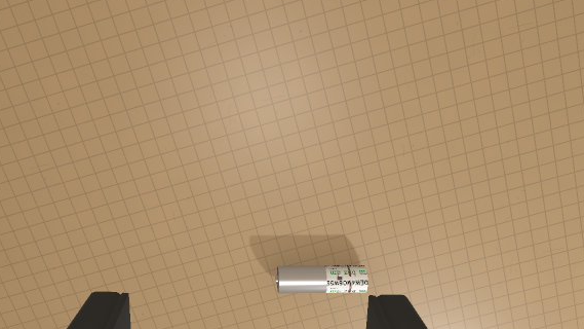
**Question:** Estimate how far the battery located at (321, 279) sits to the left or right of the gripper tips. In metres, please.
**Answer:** 0.056m right

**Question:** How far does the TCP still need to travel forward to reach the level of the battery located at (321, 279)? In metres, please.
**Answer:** 0.219m

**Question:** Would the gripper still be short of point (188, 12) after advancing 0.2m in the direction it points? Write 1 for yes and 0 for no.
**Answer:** 1

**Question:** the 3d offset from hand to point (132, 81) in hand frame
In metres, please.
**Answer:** 0.086m left, 0.036m up and 0.235m forward

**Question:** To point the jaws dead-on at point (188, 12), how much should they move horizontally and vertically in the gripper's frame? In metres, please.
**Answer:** 0.044m left and 0.085m up

